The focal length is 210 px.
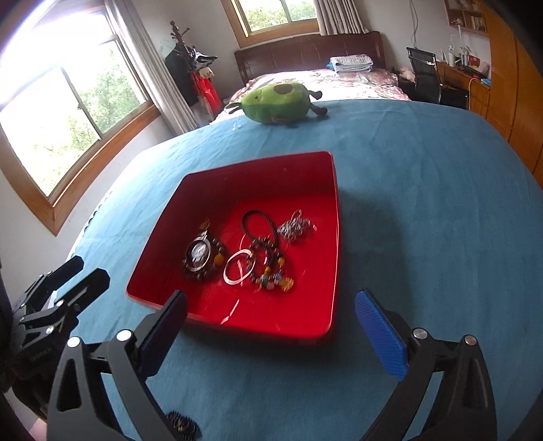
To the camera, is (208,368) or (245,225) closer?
(208,368)

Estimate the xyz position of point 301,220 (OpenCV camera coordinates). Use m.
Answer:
(0.041, -0.015, 0.276)

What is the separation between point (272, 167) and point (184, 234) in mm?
181

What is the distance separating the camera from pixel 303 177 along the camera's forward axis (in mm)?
300

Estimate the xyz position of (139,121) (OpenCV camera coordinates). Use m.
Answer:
(-1.185, -0.995, 1.411)

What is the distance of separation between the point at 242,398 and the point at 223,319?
0.101 meters

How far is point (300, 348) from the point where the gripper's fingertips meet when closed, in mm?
108

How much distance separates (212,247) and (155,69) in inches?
81.71

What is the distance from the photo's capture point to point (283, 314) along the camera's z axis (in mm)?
218

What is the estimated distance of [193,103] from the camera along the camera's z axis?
6.269 ft

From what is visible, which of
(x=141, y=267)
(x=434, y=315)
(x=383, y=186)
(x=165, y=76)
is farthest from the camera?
(x=165, y=76)

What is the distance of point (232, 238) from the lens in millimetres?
307

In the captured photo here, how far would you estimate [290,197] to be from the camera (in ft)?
1.059

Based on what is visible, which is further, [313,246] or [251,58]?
[251,58]

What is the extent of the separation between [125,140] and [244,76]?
5.618ft

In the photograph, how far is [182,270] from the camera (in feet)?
0.959

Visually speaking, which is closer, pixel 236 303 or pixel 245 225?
pixel 236 303

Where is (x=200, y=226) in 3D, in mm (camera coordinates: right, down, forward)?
(-119, -8, 341)

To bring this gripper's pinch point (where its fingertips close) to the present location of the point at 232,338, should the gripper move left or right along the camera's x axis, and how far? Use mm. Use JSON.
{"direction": "left", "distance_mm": 45}

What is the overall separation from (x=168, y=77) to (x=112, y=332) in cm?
218.0

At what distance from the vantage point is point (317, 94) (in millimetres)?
483

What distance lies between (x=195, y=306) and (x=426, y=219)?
33.4cm

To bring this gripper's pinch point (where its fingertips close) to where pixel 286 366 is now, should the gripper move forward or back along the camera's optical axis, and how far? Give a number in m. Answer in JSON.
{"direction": "forward", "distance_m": 0.053}

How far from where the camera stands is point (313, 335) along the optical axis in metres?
0.136

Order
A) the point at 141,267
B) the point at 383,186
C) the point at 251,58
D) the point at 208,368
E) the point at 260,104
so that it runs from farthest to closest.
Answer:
1. the point at 251,58
2. the point at 260,104
3. the point at 383,186
4. the point at 141,267
5. the point at 208,368

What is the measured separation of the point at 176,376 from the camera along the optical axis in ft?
0.651

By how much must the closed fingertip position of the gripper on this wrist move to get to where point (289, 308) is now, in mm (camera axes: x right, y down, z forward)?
(20, 49, 91)
